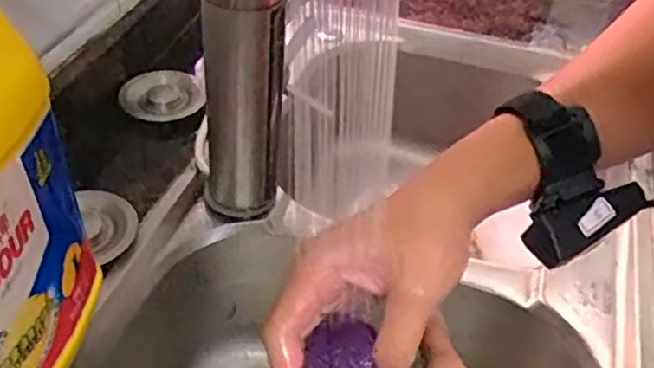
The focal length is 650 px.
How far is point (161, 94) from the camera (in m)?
0.657
